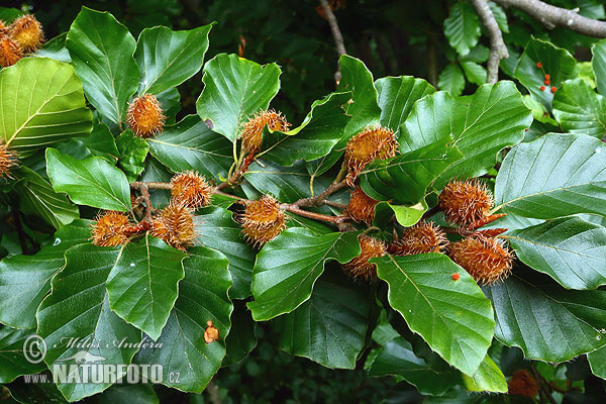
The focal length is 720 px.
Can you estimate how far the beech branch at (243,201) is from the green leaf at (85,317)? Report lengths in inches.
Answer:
3.3 inches
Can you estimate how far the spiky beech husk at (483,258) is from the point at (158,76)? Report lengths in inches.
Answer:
7.3 inches
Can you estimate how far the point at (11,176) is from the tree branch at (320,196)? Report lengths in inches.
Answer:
5.5 inches
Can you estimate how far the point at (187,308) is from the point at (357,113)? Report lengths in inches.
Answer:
4.4 inches
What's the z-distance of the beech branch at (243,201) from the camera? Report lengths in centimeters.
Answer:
32.1 centimeters
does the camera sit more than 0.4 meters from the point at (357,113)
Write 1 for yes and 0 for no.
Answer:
0
